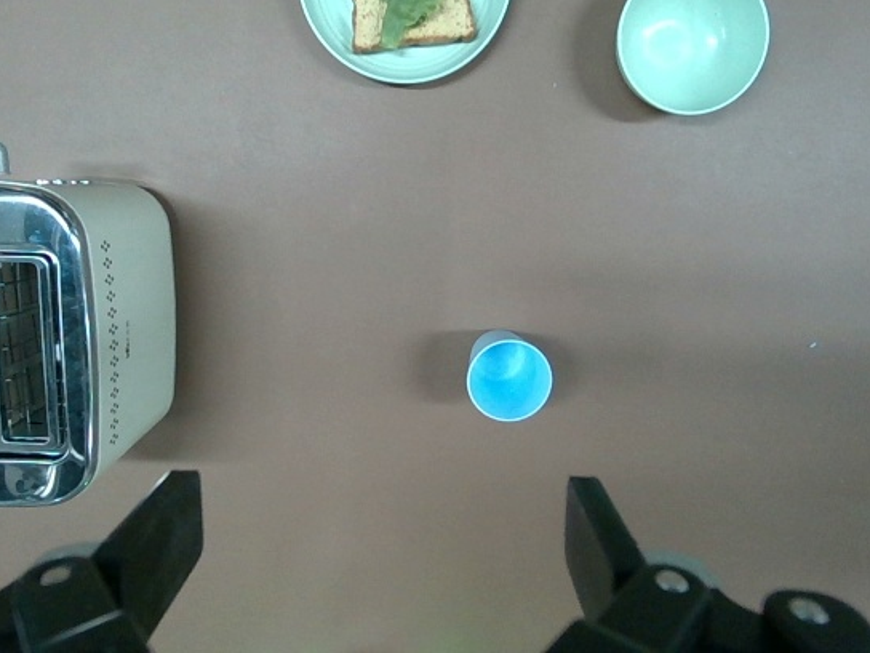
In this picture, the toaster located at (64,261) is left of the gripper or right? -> left
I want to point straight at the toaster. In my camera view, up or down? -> up
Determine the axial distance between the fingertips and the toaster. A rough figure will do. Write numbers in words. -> eleven inches
